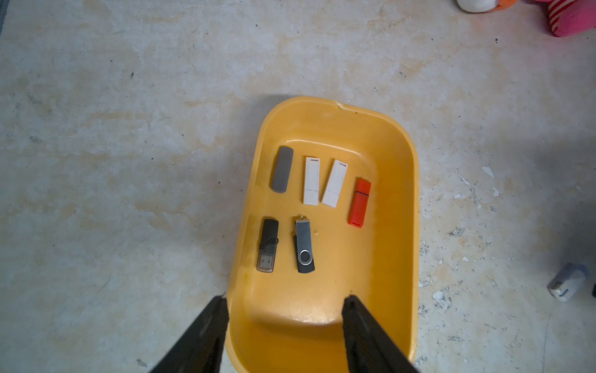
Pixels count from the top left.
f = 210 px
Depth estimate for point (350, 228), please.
25.4 cm
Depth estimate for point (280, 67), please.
29.7 cm
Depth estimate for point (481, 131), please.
30.5 cm
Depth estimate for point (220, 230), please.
24.1 cm
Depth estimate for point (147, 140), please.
25.6 cm
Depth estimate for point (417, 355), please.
23.1 cm
